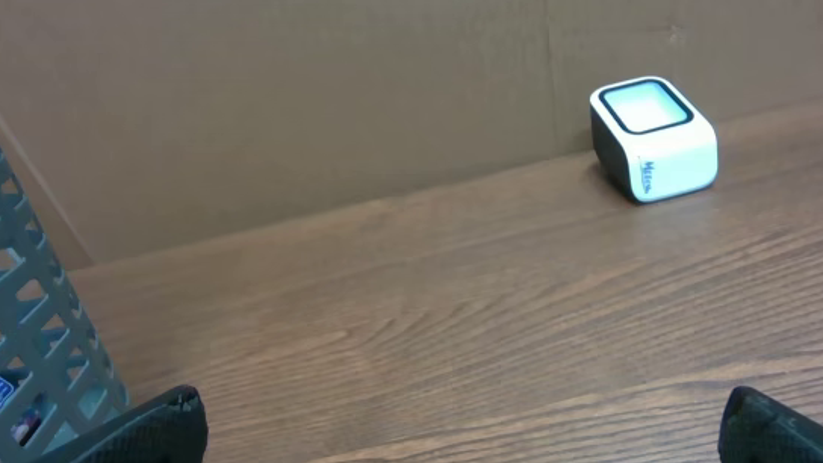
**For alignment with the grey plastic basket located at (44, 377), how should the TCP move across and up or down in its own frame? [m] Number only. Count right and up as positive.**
[-0.204, -0.096]

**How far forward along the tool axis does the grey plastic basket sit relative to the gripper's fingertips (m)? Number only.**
0.116

